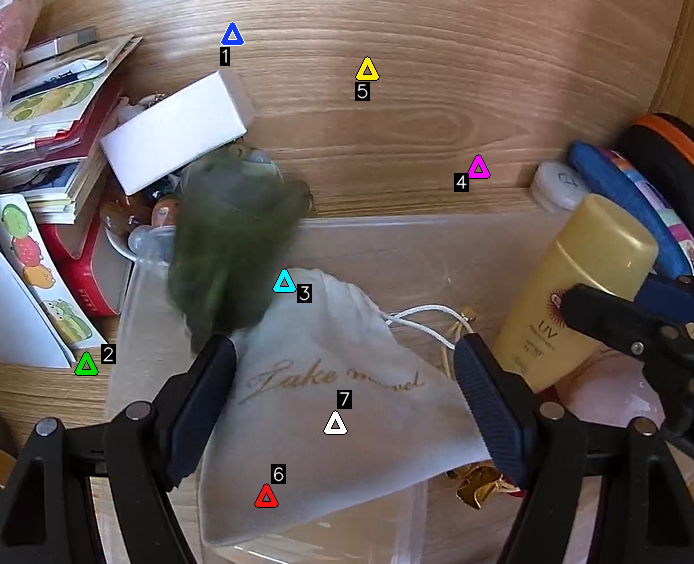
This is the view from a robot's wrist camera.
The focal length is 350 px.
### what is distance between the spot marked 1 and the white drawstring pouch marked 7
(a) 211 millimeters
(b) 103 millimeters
(a)

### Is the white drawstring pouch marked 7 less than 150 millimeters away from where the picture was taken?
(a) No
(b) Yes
(b)

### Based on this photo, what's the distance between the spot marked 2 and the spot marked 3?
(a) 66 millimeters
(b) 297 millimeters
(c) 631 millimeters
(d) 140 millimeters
(d)

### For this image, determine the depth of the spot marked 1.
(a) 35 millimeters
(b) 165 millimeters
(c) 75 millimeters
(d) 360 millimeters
(b)

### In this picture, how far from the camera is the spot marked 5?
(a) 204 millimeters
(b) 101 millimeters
(a)

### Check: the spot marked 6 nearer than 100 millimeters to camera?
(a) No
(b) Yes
(b)

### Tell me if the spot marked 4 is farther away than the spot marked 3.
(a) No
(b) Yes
(b)

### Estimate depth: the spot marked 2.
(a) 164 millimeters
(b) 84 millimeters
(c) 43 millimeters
(a)

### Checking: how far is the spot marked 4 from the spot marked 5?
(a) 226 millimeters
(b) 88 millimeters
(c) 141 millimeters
(c)

